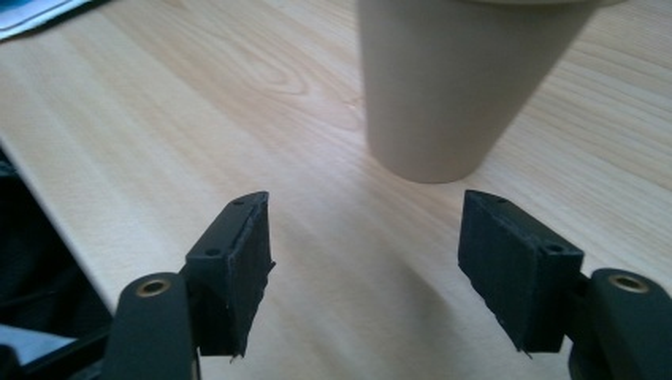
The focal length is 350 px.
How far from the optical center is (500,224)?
0.241 ft

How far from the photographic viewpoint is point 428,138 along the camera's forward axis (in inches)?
4.51

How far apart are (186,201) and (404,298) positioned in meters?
0.09

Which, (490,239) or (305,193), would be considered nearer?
(490,239)

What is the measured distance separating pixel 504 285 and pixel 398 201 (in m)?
0.07

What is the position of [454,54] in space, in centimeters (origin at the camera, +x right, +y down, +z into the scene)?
(2.8, -3.2, 8.2)

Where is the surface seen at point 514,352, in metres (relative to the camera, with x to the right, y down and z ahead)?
(0.056, 0.051, 0.107)

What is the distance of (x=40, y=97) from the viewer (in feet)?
0.59

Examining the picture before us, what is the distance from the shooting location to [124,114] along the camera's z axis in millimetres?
169

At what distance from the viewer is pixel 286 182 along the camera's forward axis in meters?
0.14

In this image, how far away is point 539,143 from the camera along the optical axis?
149mm

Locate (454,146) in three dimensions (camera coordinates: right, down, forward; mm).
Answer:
(40, -15, 117)

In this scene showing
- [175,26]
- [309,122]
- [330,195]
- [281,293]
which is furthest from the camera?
[175,26]

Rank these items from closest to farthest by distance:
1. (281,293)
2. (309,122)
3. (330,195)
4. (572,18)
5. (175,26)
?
1. (572,18)
2. (281,293)
3. (330,195)
4. (309,122)
5. (175,26)

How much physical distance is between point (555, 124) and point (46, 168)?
23.0 cm

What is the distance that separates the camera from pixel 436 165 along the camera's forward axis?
128 millimetres

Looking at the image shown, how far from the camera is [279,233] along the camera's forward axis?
0.13 meters

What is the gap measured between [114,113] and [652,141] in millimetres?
248

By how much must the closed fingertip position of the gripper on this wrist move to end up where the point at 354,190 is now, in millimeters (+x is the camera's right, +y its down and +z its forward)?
(-1, -6, 28)

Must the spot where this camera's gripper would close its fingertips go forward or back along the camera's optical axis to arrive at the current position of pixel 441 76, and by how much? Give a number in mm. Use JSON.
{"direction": "back", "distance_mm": 23}

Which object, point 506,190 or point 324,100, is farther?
point 324,100

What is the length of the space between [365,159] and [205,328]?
102mm

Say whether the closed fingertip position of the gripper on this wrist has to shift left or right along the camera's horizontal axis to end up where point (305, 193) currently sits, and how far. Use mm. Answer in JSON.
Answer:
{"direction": "left", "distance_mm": 21}

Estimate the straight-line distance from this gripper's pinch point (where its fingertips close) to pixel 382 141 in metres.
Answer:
0.03

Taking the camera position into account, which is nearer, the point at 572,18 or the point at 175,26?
the point at 572,18

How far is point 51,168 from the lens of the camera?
0.503ft

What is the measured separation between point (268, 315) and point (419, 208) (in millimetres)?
68
